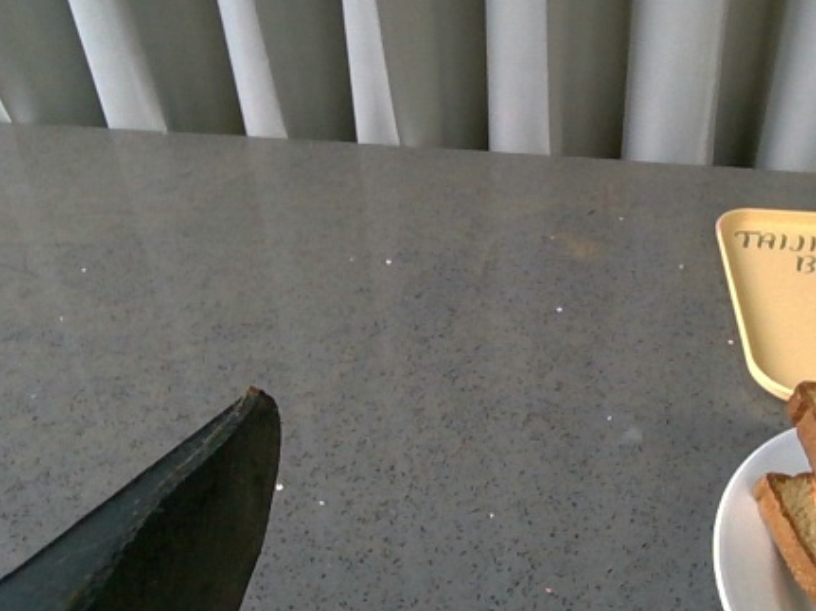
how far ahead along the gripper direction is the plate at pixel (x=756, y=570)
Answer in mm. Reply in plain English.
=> The forward offset of the plate at pixel (x=756, y=570) from the gripper's fingertips along the approach axis is 134 mm.
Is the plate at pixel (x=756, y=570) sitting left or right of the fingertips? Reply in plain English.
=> The plate at pixel (x=756, y=570) is positioned to the gripper's right.
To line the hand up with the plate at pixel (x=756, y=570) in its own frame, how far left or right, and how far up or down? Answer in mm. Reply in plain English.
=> To line the gripper up with the plate at pixel (x=756, y=570) in its own frame, it should move 97 mm right and 208 mm down.
